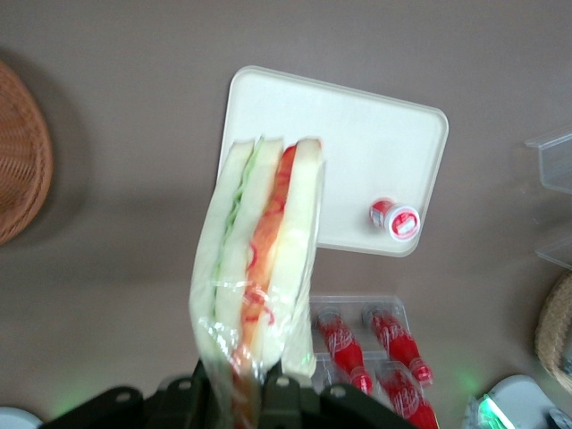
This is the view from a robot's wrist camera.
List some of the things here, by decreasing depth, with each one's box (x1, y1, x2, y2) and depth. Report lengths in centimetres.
- brown wicker basket: [535, 272, 572, 393]; 71.0 cm
- clear plastic bin: [310, 296, 409, 409]; 67.2 cm
- white tray: [219, 66, 449, 257]; 59.0 cm
- red soda bottle: [362, 306, 433, 386]; 58.9 cm
- red soda bottle: [317, 307, 373, 394]; 56.7 cm
- small red white bottle: [370, 198, 420, 241]; 54.0 cm
- red soda bottle: [375, 362, 439, 429]; 52.4 cm
- brown wicker basket: [0, 62, 53, 244]; 49.8 cm

